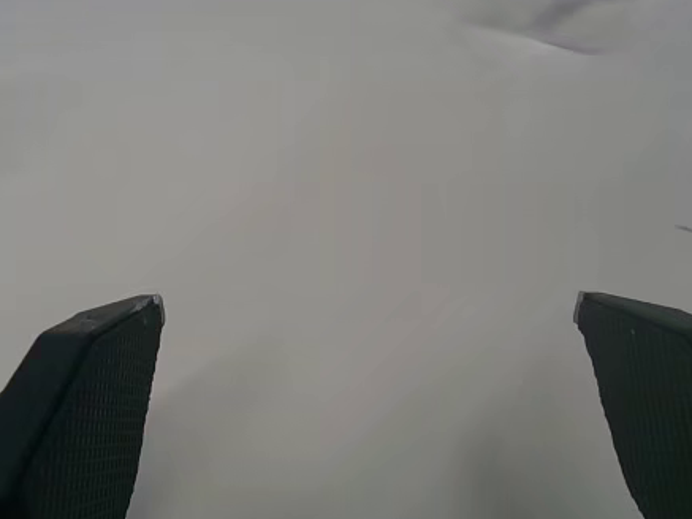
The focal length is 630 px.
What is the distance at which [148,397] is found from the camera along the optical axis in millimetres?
91

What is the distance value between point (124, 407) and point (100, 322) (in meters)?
0.012

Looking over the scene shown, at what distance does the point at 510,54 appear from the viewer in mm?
290

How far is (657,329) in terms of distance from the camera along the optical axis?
83 mm

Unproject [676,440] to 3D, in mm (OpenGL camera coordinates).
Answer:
(40, -22, -77)

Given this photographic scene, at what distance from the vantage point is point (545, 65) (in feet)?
0.935

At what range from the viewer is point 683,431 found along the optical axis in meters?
0.075

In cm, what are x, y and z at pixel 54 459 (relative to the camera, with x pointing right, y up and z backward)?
(-2.9, -2.0, -6.1)

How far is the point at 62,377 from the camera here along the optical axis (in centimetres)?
6.6

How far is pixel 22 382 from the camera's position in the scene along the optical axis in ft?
0.218

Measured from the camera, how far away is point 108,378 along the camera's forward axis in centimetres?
7.6

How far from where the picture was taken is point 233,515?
4.13 inches

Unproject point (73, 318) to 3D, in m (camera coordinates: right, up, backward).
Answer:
(-0.038, -0.008, -0.086)

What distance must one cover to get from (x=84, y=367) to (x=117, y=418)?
0.012 m
